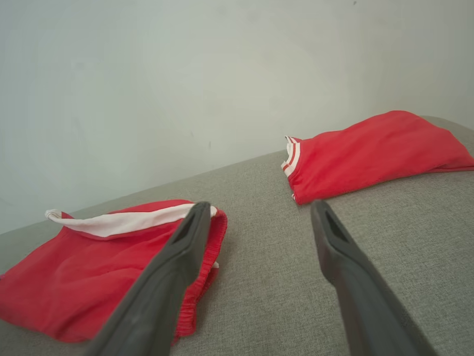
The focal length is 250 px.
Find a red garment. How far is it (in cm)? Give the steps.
Pixel: (394, 146)
Edge pixels: (284, 170), (454, 137)
Apparent span = √((454 - 284)² + (170 - 137)²) = 173 px
Real span ≈ 17.8 cm
Distance = focal length · real span / apparent span = 250 · 17.8 / 173 = 25.7 cm
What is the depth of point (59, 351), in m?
0.174
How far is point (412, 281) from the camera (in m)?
0.169
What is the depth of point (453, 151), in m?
0.244
